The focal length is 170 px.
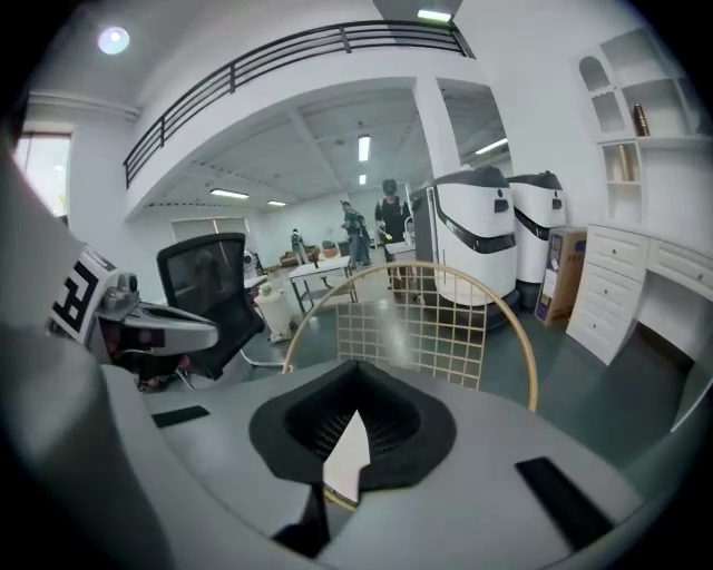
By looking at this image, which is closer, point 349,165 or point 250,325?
point 250,325

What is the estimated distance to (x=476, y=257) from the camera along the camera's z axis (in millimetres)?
862

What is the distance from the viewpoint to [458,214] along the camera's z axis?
34.28 inches

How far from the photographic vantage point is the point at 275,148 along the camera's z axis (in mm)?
2438

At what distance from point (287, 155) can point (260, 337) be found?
333.5 cm

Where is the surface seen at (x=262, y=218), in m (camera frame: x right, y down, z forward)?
(-3.488, -2.194, 5.432)

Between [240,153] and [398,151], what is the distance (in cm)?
357.5

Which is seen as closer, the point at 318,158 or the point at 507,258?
the point at 507,258

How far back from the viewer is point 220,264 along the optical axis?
2.247ft

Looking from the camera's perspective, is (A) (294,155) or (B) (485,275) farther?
(A) (294,155)

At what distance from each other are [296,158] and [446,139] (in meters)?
3.053

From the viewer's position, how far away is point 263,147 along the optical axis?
2.259m

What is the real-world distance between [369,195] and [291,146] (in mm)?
3833

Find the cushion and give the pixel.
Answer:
(348,459)

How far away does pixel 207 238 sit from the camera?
57.9cm

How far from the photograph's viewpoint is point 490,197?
762 mm

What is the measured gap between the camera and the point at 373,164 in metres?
4.368

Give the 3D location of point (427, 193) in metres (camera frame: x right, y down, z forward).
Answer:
(0.470, -0.596, 1.046)
